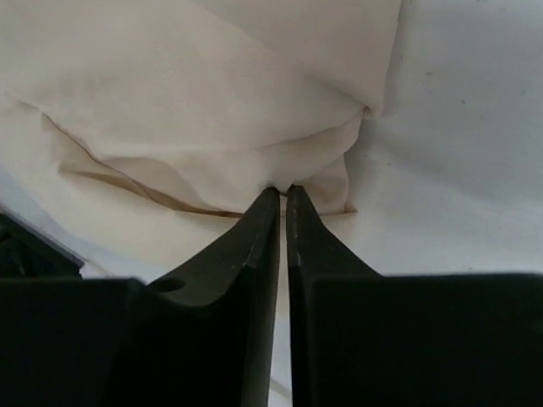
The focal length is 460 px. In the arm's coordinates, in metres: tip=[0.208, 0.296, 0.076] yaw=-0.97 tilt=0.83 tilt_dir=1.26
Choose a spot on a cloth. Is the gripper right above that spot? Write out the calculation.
Cloth: pixel (161, 31)
Spot straight below the gripper: (324, 174)
Gap right in the picture ≈ -0.052 m
Gap up in the picture ≈ 0.051 m
Picture right, in the arm's axes = (cos(yaw), sin(yaw)) = (cos(-0.97), sin(-0.97)) = (0.565, -0.825)
Picture up, in the arm's axes = (-sin(yaw), cos(yaw)) = (0.825, 0.565)
Move = gap right * picture right + gap up * picture up = -0.052 * (0.565, -0.825) + 0.051 * (0.825, 0.565) = (0.013, 0.072) m
New position = tip + move = (0.208, 0.296) + (0.013, 0.072) = (0.221, 0.368) m
Length of the move = sqrt(0.013^2 + 0.072^2) = 0.073 m
Lined up (within 0.02 m)? 0.073 >= 0.02, so no
